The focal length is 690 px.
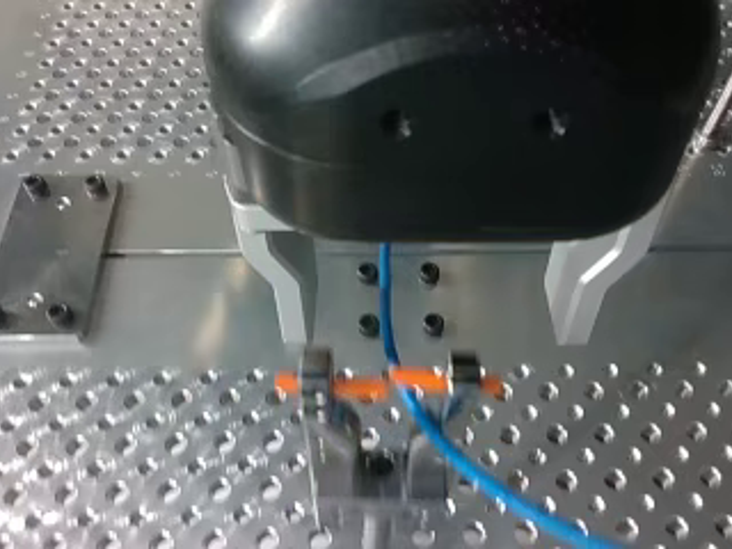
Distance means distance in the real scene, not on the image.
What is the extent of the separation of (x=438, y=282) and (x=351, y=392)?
0.220 metres

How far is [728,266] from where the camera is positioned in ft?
1.137

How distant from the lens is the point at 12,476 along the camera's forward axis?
28.2cm

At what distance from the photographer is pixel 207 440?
0.291m

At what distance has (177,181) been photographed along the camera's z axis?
37.9 cm

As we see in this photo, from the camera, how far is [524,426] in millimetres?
294

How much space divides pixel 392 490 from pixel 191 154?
282 mm

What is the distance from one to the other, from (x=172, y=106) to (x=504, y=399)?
26.0 cm

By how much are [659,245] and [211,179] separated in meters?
0.238

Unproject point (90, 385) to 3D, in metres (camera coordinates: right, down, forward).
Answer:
(-0.120, 0.049, 0.307)

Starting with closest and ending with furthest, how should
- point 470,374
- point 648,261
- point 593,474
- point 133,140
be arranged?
point 470,374, point 593,474, point 648,261, point 133,140

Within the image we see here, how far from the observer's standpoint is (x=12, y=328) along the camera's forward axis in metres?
0.318

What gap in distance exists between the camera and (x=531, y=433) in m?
0.293

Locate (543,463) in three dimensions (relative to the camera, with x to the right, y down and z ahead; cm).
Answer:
(7.4, 7.8, 28.5)

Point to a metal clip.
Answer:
[319,376]

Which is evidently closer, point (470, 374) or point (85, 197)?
point (470, 374)

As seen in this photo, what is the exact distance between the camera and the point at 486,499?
0.276 metres

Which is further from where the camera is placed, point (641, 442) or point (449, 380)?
point (641, 442)
